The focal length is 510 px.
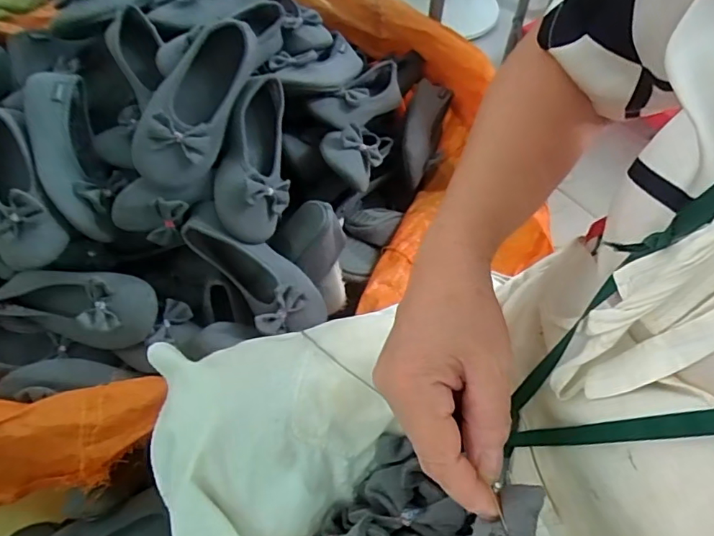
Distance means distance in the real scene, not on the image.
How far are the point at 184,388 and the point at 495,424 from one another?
0.24 meters

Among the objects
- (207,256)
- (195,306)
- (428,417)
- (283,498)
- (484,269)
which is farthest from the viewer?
(195,306)

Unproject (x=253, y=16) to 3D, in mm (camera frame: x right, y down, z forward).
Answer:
(-177, -431, 883)

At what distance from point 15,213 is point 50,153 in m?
0.09

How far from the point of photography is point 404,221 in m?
0.84

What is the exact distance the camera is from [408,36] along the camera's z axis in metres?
1.04

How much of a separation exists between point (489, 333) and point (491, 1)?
1.66 metres

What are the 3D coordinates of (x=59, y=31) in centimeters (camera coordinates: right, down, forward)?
(-48.3, -38.3, 83.5)

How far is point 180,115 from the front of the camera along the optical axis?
734mm

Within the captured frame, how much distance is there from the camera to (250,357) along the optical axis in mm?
409

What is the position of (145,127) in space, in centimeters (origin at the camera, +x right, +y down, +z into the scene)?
(-26.2, -17.5, 63.9)

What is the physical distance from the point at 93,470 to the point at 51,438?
61 mm

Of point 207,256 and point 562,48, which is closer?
point 562,48

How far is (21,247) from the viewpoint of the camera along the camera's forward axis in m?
0.67

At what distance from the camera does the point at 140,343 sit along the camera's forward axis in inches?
27.22

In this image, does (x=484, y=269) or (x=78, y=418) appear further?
(x=78, y=418)

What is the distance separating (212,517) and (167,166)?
1.425ft

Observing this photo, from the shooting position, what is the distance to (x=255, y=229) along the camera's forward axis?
68.2 cm

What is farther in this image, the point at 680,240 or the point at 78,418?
the point at 78,418

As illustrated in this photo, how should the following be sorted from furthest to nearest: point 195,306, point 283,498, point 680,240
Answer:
point 195,306, point 283,498, point 680,240

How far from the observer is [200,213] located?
689 mm

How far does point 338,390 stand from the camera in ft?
1.26

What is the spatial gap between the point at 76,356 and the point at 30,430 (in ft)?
0.47
